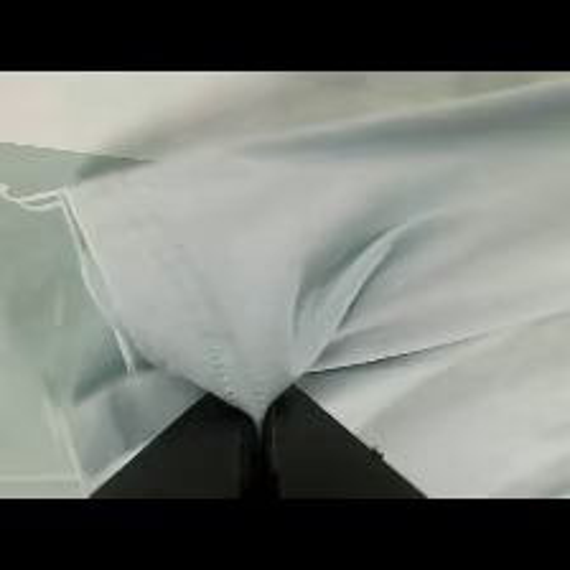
Query: State how much farther from the camera pixel <82, 413> is than pixel <21, 125>. [cm]
Result: around 3 centimeters
Query: What is the distance between the camera and pixel <278, 169>? [cm]
Result: around 25 centimeters
Query: How far does the camera sit from pixel <100, 209>? [cm]
Result: around 23 centimeters
Query: What's the straight distance from pixel <146, 225> over to pixel <82, 413>? [cm]
Result: around 8 centimeters
Query: Depth estimate for pixel <204, 181>, please. [cm]
Result: around 24 centimeters
Query: How far is pixel <100, 209> from pixel <204, 181>? [cm]
Result: around 4 centimeters
Query: Depth of pixel <146, 225> from the viewer? [cm]
Result: around 24 centimeters
Query: What's the range from the camera to pixel <128, 118>? [cm]
Result: around 23 centimeters
